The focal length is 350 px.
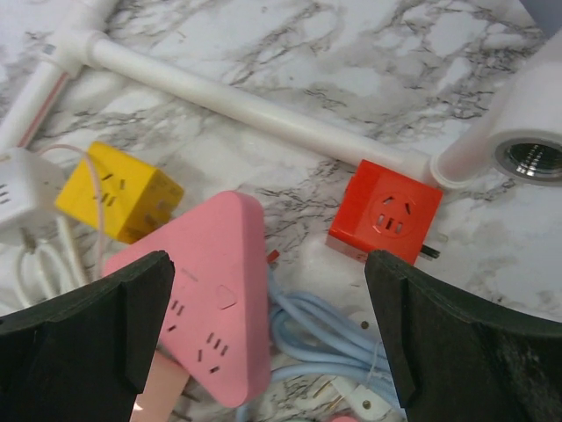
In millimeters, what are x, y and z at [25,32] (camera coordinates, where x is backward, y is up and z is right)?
(-363, 192, -275)

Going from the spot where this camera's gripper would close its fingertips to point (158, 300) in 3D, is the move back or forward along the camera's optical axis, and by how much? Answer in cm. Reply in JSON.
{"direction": "back", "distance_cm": 1.8}

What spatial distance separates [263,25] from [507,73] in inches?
9.09

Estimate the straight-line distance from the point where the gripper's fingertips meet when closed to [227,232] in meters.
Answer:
0.083

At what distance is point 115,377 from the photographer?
9.8 cm

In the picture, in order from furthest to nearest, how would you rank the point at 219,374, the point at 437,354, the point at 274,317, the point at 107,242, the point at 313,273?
the point at 107,242 → the point at 313,273 → the point at 274,317 → the point at 219,374 → the point at 437,354

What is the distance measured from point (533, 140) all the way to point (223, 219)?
17.0 cm

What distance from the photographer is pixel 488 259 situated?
0.271m

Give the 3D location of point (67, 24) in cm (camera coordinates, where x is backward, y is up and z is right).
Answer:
(-31.8, 17.6, -20.2)

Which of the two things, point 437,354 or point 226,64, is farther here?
point 226,64

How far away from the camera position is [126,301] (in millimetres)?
104

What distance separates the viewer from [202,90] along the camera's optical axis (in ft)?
0.981

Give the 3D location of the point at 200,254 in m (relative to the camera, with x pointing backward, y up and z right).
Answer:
(-0.231, -0.028, -0.055)

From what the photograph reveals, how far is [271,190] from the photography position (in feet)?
0.982

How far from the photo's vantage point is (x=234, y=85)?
0.327 meters

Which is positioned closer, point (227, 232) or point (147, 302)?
point (147, 302)

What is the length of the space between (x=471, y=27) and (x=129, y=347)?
0.377m

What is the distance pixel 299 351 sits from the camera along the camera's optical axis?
23.1 cm

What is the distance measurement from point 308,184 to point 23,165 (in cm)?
22.6

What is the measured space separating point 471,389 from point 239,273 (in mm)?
163

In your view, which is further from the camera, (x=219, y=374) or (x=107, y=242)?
(x=107, y=242)

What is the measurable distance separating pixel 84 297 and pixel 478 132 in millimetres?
196

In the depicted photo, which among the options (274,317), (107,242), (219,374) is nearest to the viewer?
(219,374)

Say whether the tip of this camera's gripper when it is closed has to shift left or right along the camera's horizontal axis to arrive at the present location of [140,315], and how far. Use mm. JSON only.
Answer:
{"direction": "left", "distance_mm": 42}

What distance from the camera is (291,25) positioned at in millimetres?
336

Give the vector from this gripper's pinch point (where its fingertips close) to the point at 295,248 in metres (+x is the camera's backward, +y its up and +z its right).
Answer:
(-0.137, -0.010, 0.016)

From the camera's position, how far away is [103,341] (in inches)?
3.58
